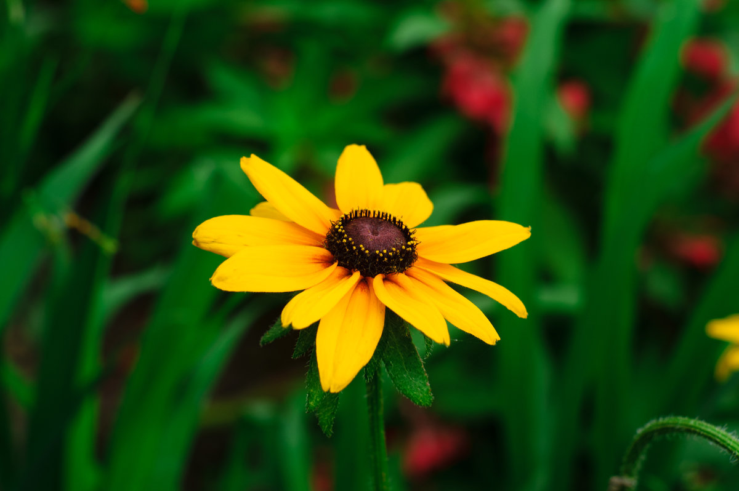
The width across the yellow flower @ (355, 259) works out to 7.0 cm.
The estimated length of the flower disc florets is 2.0 cm.
